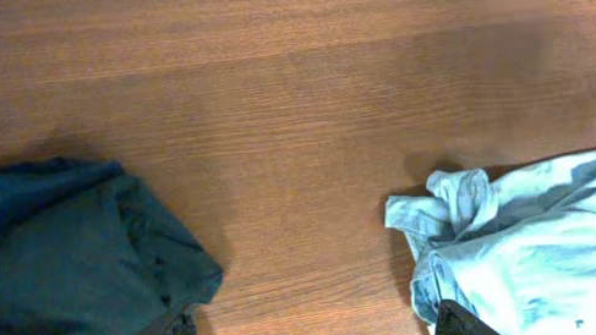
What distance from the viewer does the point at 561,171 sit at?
1.404ft

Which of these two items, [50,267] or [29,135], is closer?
[50,267]

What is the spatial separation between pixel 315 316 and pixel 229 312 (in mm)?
89

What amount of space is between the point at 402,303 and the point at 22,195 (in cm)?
38.7

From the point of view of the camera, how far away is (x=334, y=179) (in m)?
0.427

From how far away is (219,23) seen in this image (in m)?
0.447

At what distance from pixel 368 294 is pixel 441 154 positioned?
0.561 ft

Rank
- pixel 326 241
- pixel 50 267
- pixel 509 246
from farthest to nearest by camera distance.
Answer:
pixel 326 241, pixel 509 246, pixel 50 267

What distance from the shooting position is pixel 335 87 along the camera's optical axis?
0.439 metres

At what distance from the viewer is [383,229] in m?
0.421

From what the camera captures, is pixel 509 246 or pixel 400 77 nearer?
pixel 509 246

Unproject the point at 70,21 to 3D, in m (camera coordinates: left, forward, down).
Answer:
(0.246, 0.447, -0.158)

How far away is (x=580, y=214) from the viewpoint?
14.91 inches

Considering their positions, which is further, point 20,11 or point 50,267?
point 20,11

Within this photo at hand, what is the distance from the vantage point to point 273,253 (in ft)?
1.371

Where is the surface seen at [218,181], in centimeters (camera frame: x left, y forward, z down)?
(8.3, 42.7, 1.5)

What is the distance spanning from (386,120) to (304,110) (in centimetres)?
9.1

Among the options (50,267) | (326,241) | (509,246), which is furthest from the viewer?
(326,241)

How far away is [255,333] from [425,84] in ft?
1.066

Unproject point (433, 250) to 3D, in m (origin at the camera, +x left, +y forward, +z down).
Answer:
(-0.131, 0.373, 0.079)

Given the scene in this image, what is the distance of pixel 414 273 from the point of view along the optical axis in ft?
1.305

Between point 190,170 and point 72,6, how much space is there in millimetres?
222

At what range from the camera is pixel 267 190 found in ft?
1.396
